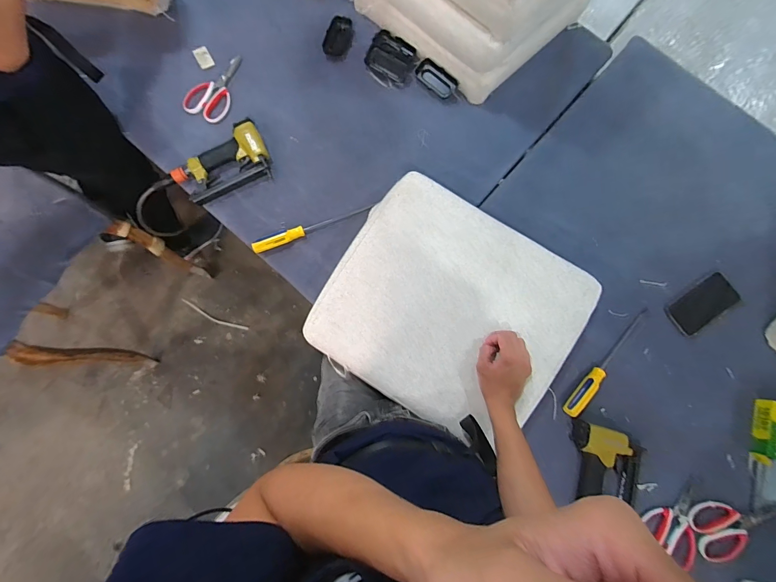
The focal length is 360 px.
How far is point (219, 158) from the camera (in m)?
0.80
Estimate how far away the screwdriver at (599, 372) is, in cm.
74.6
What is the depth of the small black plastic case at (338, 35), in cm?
92.5
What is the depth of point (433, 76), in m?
0.87
